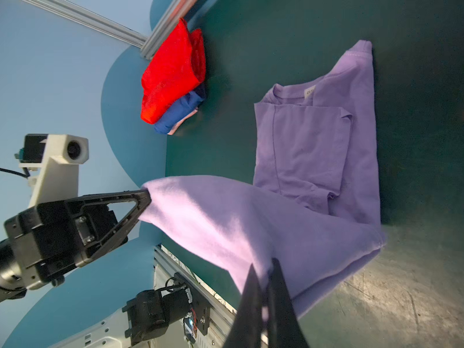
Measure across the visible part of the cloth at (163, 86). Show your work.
Real span ≈ 28.2 cm
Edges: (141, 118), (201, 35)
Apparent span = √((201 - 141)² + (118 - 35)²) = 102 px
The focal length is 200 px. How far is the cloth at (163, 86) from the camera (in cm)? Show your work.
Depth = focal length × real span / apparent span = 200 × 28.2 / 102 = 55.3 cm
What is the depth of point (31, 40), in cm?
53.0
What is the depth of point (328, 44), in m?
0.287
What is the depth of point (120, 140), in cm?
66.7
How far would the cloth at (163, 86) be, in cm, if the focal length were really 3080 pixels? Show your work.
Depth = focal length × real span / apparent span = 3080 × 28.2 / 102 = 851.5 cm
